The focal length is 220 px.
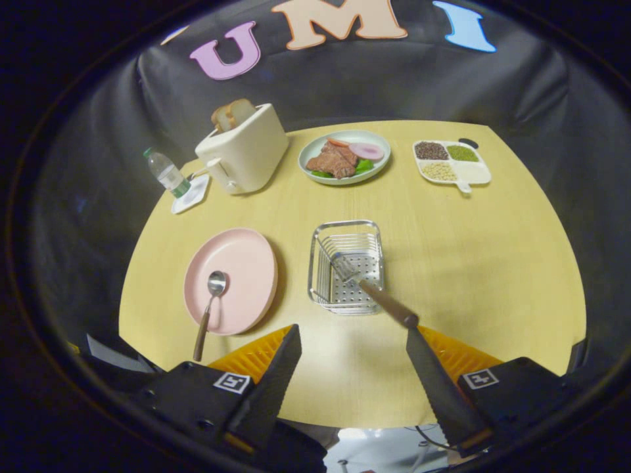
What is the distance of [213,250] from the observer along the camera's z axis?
0.408m

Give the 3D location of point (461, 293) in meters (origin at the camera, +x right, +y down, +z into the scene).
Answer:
(0.208, 0.096, 0.250)

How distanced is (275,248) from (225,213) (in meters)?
0.195

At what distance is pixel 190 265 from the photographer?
38.0 cm

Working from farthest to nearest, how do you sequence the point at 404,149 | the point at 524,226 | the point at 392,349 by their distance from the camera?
the point at 404,149 > the point at 524,226 > the point at 392,349

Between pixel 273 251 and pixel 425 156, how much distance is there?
1.272 ft

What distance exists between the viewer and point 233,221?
462mm

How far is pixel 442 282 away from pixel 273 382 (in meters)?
0.282

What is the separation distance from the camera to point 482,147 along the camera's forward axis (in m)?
0.403

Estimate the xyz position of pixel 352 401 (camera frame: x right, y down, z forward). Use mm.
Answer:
(35, 256, 206)

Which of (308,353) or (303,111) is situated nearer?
(308,353)

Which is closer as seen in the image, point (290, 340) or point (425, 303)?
point (290, 340)

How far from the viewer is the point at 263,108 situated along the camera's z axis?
0.423 metres

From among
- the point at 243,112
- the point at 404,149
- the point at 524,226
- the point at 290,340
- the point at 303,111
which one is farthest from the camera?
the point at 303,111

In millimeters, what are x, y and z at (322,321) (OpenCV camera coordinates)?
(6, 141, 290)

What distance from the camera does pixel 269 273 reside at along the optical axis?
1.143ft

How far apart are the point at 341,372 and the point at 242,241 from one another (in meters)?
0.313

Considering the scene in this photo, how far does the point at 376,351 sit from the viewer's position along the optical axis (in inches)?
9.52

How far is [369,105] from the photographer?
0.561 meters

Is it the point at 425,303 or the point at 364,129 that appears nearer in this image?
the point at 425,303

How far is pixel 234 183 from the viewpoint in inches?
17.80

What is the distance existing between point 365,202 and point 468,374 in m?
0.369

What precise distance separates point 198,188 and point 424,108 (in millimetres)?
766
